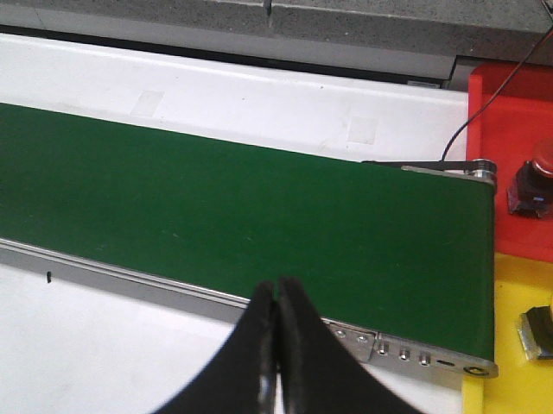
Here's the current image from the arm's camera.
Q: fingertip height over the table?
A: 257 millimeters
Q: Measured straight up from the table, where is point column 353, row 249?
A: 69 millimeters
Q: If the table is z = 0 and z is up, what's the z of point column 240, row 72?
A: 0 millimeters
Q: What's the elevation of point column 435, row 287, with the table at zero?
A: 69 millimeters
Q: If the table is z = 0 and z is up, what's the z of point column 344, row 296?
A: 69 millimeters
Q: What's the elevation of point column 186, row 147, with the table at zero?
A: 71 millimeters
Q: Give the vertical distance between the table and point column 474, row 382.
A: 30 millimeters
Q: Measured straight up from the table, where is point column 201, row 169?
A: 71 millimeters
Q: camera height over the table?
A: 371 millimeters
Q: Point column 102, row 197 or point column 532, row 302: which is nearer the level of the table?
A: point column 532, row 302
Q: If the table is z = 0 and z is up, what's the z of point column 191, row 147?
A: 71 millimeters
